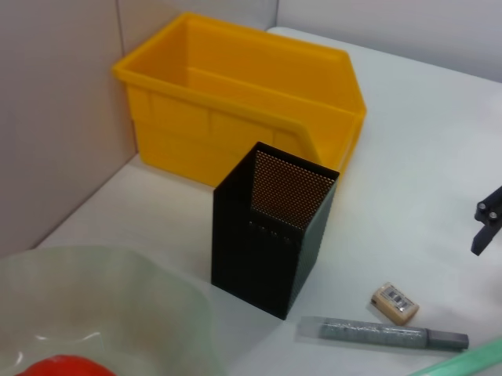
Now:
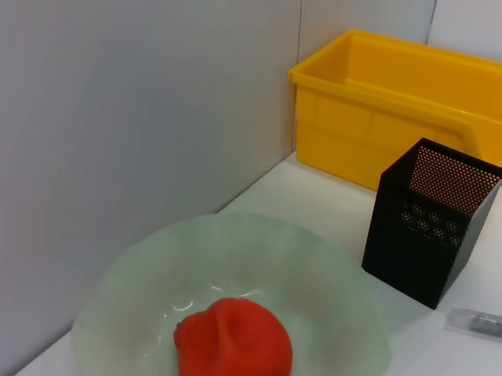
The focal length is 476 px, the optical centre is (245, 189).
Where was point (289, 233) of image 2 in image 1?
[123, 262]
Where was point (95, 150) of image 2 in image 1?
out of view
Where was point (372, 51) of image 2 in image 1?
[211, 37]
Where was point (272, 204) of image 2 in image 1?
[113, 219]
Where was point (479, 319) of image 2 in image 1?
[327, 326]
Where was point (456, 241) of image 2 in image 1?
[294, 257]
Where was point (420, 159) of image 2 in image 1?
[258, 163]
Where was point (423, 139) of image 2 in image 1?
[258, 143]
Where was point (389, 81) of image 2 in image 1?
[232, 70]
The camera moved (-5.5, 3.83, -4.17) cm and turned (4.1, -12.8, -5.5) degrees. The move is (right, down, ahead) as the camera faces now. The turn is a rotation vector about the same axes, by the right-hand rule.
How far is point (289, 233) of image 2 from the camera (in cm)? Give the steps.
Match in image 1: (123, 262)
Lens distortion: small
With the camera's turn undone = (123, 262) rotated by (-4.1, 12.8, 5.5) degrees = (223, 288)
Disparity in x = 223 − 289 = -66 px
Pixels from centre = 223 − 245 = -22 px
Depth = (focal length × move right − pixels from centre × move ahead) / disparity = (476 × (-5.5) − (-22) × (-4.17)) / (-66) = (-2618 − 91.74) / (-66) = -2709.74 / (-66) = 41.1 cm
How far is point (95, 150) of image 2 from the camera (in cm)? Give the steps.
Match in image 1: out of view, so can't triangulate
Depth ≈ 33.7 cm
